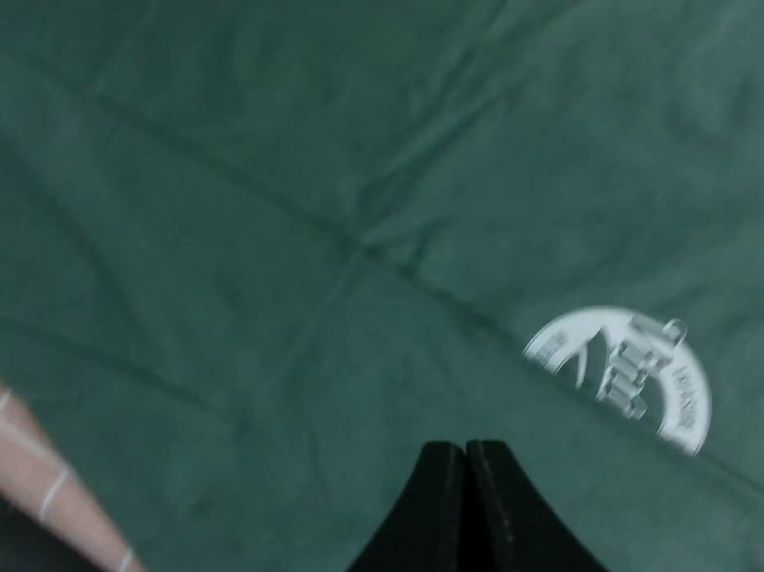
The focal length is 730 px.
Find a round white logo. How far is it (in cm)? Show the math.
Location: (650, 355)
Edges: (562, 316), (711, 402)
Apparent size = √((711 − 562)² + (402 − 316)²) = 172 px
True size ≈ 7.1 cm
Distance = focal length × true size / apparent size = 730 × 7.1 / 172 = 30.1 cm
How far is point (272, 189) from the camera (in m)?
0.352
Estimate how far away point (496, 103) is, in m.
0.352
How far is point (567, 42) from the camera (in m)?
0.357
